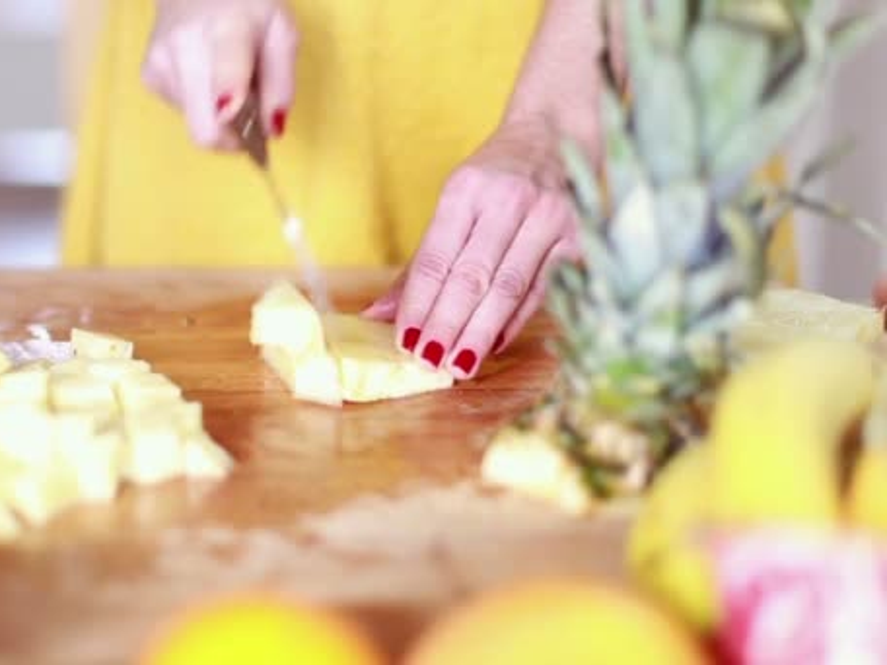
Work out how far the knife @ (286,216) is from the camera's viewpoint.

Maybe 4.8 ft.

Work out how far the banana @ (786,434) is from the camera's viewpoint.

Maybe 3.2 ft.

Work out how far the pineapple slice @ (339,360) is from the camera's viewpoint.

Maybe 4.4 ft.

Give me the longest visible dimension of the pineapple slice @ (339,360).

Probably 0.4 ft.

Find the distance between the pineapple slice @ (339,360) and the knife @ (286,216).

About 0.5 ft apart.

